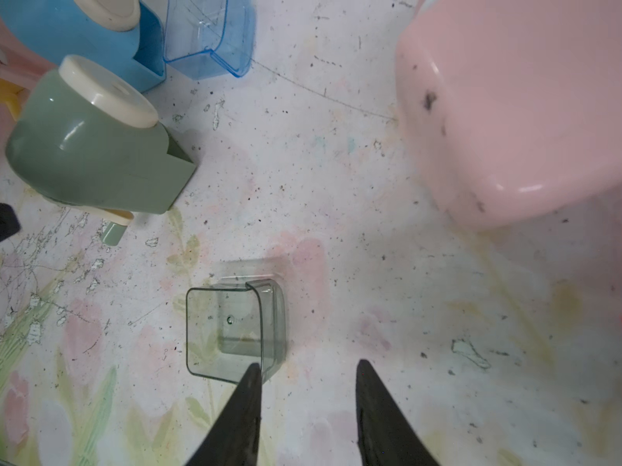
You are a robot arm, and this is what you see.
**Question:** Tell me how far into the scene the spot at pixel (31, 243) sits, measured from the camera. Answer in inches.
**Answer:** 11 in

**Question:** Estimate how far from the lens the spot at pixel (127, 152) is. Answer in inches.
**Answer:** 6 in

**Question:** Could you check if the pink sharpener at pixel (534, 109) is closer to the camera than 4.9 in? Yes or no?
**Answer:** Yes

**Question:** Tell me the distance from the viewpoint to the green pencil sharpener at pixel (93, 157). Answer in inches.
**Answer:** 6 in

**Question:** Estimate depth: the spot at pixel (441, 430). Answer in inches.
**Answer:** 5 in

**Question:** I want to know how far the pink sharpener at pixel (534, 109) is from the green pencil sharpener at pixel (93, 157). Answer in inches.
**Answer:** 8 in

